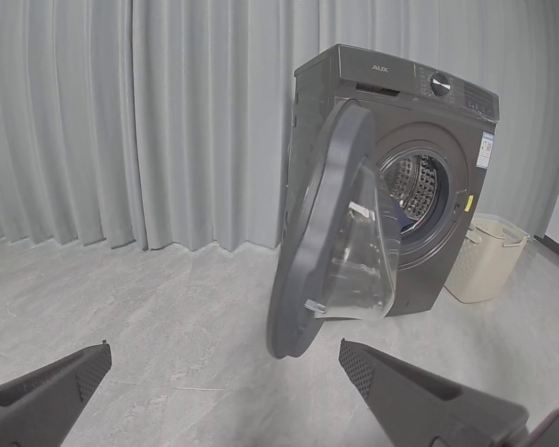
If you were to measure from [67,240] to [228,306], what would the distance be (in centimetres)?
101.4

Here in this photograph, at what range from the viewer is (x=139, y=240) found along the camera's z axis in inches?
42.35

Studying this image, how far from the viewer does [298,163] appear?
0.87 meters

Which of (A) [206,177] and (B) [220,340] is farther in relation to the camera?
(A) [206,177]

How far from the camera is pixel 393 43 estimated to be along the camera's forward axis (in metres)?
0.96

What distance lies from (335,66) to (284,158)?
0.57 metres

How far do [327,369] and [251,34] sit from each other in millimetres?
1276

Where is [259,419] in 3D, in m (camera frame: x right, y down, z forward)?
(-0.024, 0.494, 0.518)

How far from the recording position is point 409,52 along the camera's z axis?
1050 mm

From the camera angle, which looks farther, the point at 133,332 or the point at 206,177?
the point at 206,177

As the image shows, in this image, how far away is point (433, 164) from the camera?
73.3 cm

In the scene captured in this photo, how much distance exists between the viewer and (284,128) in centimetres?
102.2

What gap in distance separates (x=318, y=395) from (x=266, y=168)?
90.3cm

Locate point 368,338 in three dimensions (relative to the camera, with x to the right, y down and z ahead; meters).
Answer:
(0.326, 0.397, 0.819)

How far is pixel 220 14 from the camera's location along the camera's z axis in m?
0.77

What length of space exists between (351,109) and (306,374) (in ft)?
2.26

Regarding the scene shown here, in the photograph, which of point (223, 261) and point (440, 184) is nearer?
point (440, 184)

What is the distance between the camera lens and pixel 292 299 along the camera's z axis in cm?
26.1

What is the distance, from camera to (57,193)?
0.92 meters

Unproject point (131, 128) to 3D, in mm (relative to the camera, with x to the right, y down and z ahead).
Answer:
(-604, -411, 863)

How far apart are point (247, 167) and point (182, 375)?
89.0 cm
